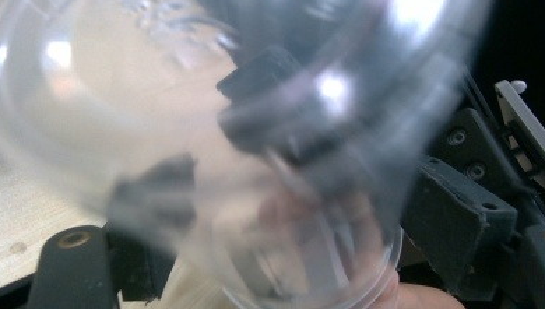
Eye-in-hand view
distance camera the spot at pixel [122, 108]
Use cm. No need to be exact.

About 18 centimeters.

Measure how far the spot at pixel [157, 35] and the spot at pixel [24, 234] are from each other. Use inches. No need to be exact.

Roughly 5 inches in a straight line.

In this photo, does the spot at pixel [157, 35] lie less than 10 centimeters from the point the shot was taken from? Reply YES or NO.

NO

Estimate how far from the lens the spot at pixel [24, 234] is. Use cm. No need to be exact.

It's roughly 15 centimeters from the lens.

